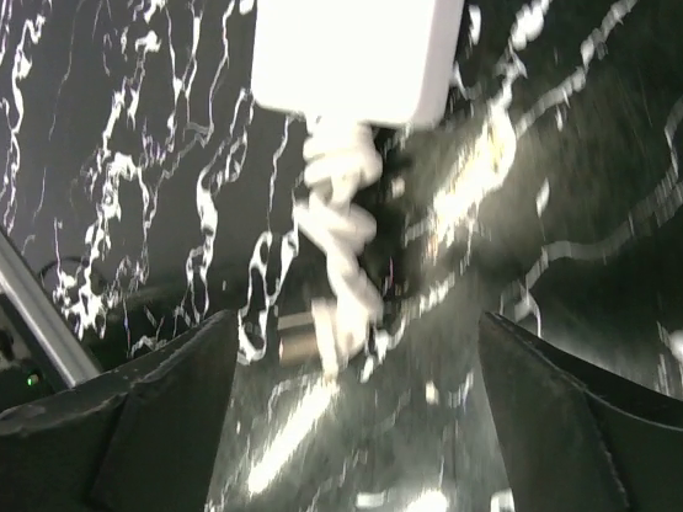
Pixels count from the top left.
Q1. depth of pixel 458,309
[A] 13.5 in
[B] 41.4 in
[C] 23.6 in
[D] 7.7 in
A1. D

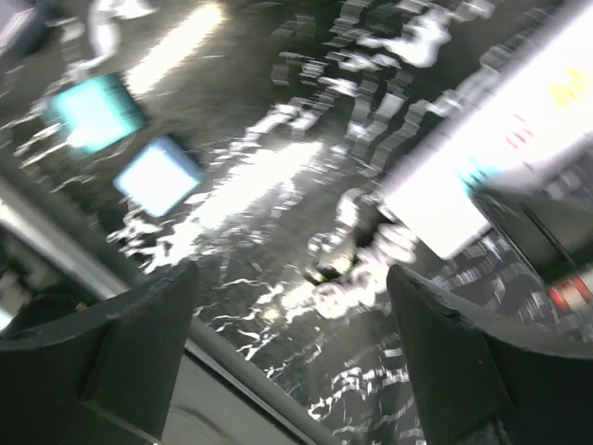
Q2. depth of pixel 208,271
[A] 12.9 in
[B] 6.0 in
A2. A

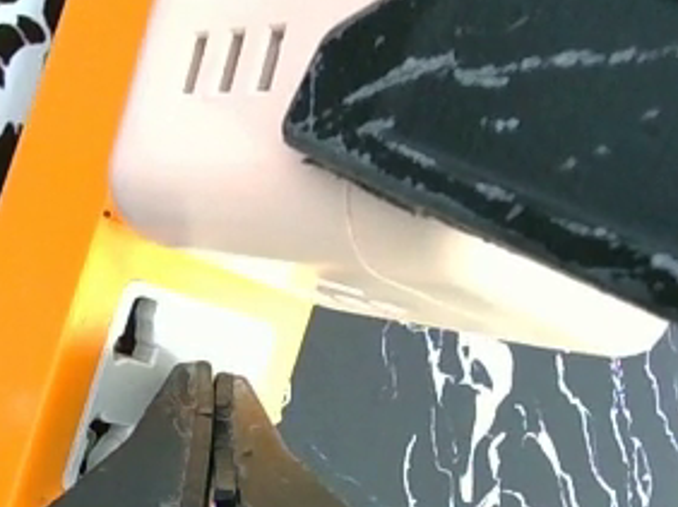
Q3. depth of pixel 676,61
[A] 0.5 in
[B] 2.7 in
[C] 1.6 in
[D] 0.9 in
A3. B

